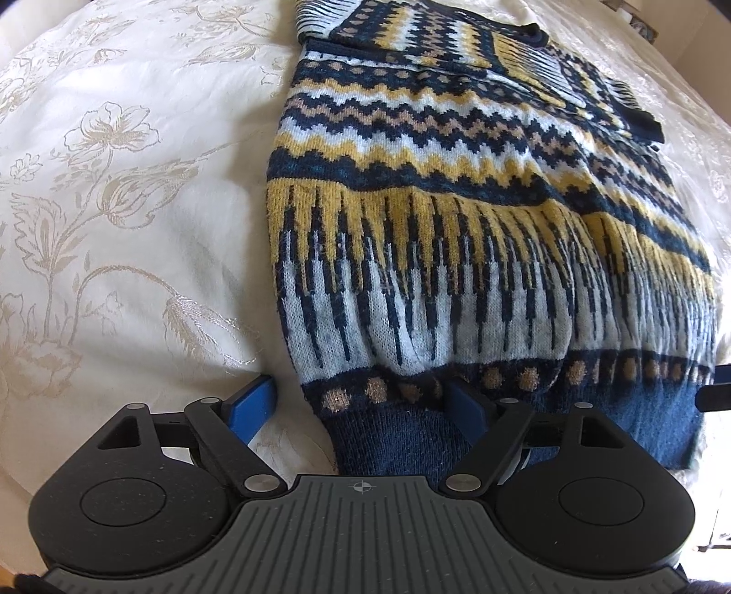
- Which one is less deep in the scene, the surface at 620,376 or the surface at 574,191? Tell me briefly.
- The surface at 620,376 is closer to the camera.
- quick check: the surface at 608,154 or the surface at 367,115 closer to cam? Tell me briefly.
- It's the surface at 367,115.
- What is the true 3D distance from the surface at 484,448 to the surface at 85,302? Tell me briefly.
- roughly 15.8 cm
- Along the viewing direction, how far away is the surface at 484,448? Tell me briefly.
- That's 7.1 cm.
- From the camera's point of view, is the surface at 85,302 more than 20 cm away? Return a boolean.
- False
- What distance is the surface at 261,420 from the camera at? Tell me briefly.
- 11.1 cm from the camera.
